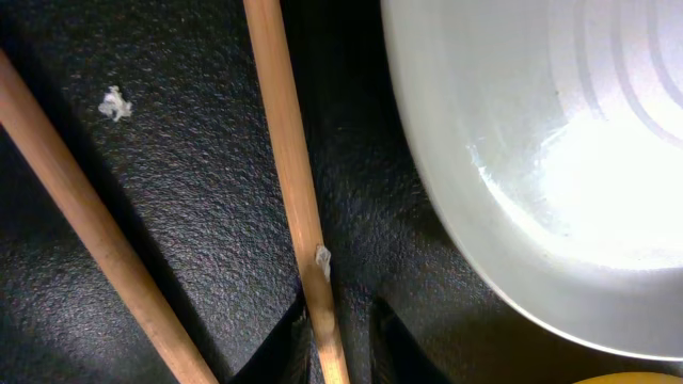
depth reading for the point at (422, 52) ... 0.061 metres.
the point at (543, 56) depth estimate ... 0.070 metres.
depth to the point at (218, 285) ... 0.088 metres.
the point at (411, 251) depth from viewpoint ... 0.090 metres.
point-to-point distance the point at (218, 285)–the point at (411, 251) ... 0.050 metres.
sensor-to-point at (259, 312) distance ... 0.093 metres.
